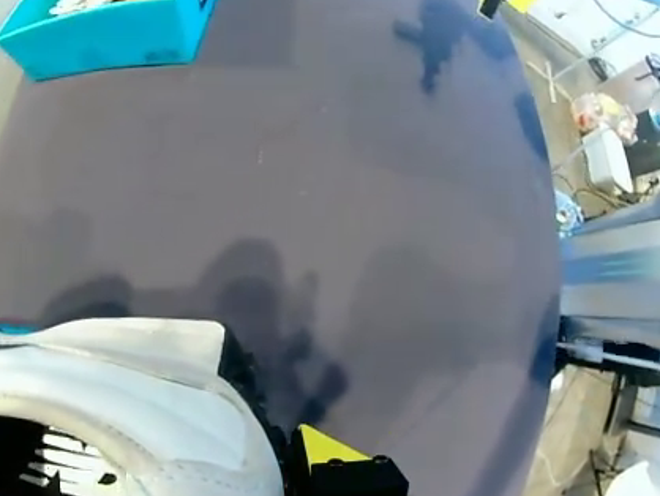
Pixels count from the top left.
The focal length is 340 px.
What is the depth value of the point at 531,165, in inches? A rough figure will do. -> approx. 21 in
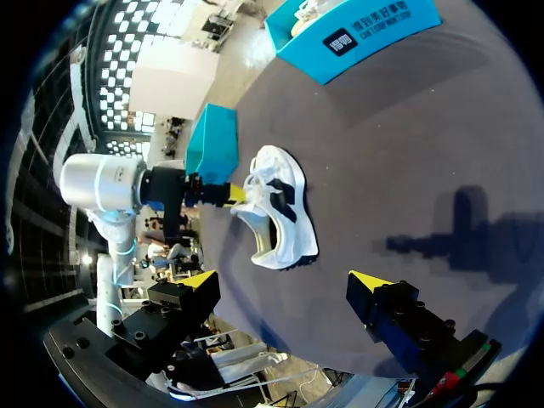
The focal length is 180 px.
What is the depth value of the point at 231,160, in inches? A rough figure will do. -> approx. 24 in
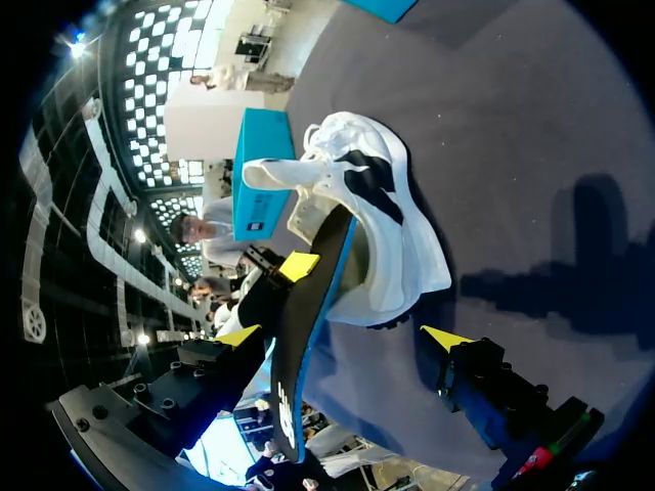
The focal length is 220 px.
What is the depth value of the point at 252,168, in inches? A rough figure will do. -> approx. 7 in
